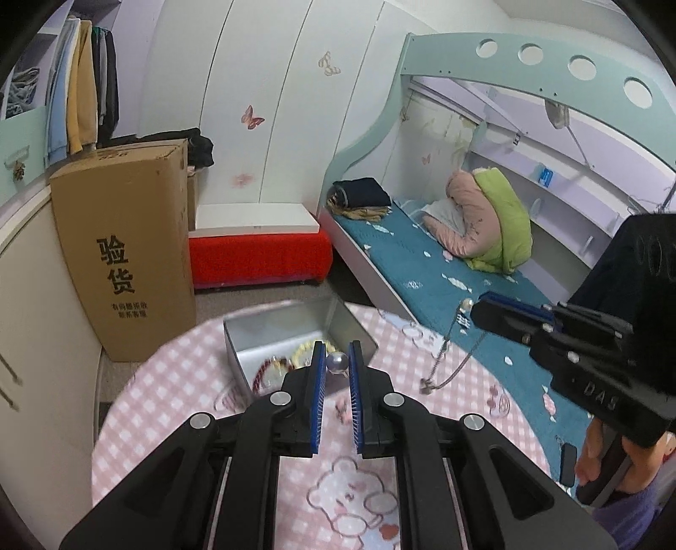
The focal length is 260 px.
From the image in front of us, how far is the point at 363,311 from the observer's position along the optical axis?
0.422 metres

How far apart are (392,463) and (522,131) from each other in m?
2.109

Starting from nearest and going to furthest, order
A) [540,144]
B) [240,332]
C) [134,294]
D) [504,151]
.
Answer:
1. [240,332]
2. [134,294]
3. [540,144]
4. [504,151]

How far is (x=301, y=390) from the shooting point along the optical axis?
0.290 feet

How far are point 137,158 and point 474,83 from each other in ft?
7.018

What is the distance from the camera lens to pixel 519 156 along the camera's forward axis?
1.410 meters

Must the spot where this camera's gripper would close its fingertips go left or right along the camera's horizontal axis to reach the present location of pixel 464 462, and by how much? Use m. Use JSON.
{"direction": "right", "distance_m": 0.037}

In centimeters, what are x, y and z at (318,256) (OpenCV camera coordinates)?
(-11.5, -15.3, 144.3)

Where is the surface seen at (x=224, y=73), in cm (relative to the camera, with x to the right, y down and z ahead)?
(-57.0, -104.6, 88.9)

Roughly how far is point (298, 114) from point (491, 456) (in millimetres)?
1537

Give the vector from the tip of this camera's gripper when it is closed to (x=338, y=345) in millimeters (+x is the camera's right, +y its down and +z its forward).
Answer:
(-1, 47, 213)

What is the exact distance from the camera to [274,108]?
1.135 metres

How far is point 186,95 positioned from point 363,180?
1.148m

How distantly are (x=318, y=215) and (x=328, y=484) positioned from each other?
1585mm

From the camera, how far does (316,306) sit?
321mm

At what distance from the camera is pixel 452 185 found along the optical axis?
148.1cm

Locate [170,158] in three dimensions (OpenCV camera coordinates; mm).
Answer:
(-454, -336, 535)

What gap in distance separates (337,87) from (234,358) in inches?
59.20

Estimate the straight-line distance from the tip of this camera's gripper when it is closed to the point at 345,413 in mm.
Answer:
178

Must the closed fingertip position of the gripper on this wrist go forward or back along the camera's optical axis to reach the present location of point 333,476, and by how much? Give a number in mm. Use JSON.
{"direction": "forward", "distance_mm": 79}

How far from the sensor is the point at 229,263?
121.6 centimetres

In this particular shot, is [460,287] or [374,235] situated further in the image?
[374,235]

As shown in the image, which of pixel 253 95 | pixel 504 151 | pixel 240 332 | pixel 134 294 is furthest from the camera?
pixel 504 151

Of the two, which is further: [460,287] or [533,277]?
[533,277]

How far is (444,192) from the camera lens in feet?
6.454

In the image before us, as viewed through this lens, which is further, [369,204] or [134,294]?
[369,204]

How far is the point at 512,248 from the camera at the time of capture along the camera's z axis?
1.274 m
